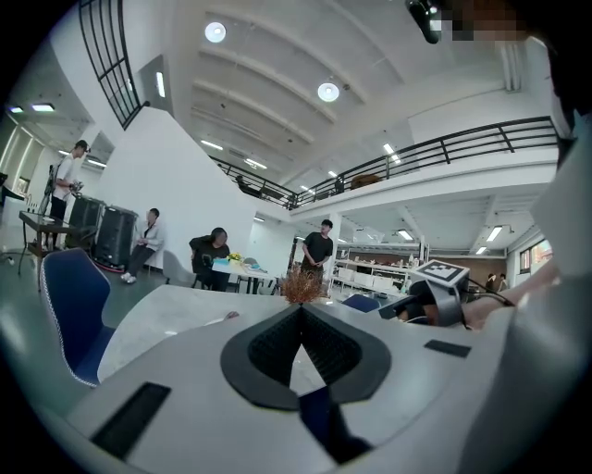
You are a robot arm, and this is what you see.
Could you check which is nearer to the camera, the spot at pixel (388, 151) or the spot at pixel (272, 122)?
the spot at pixel (388, 151)
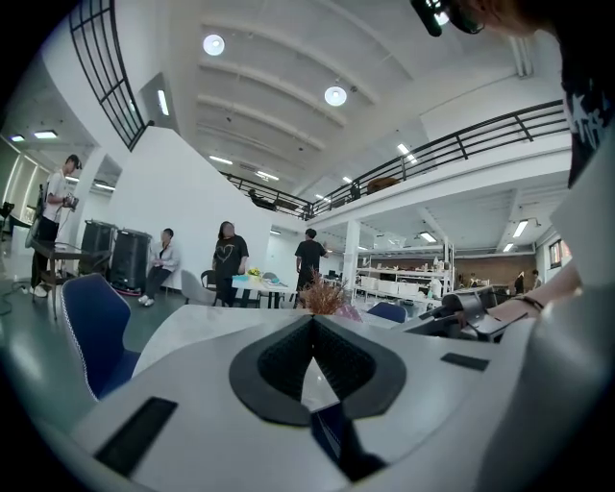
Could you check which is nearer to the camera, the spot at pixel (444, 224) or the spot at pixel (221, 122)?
the spot at pixel (444, 224)
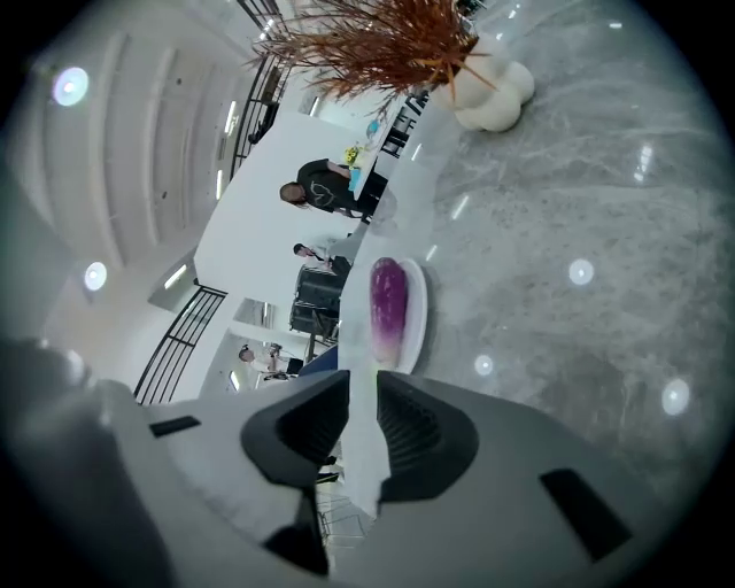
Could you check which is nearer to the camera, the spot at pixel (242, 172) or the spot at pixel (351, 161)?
the spot at pixel (351, 161)
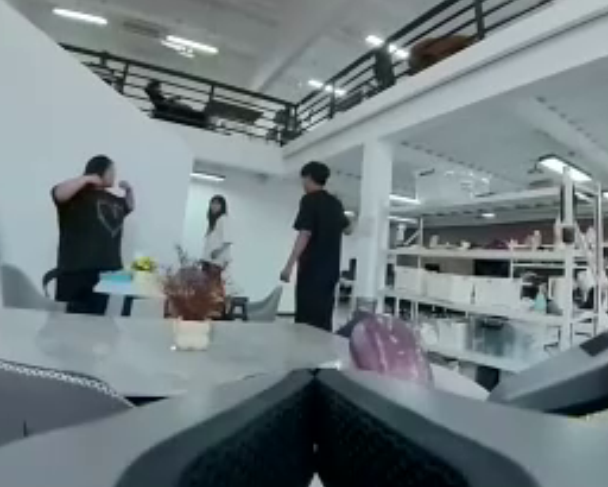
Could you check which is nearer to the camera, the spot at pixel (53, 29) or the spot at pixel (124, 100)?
the spot at pixel (124, 100)
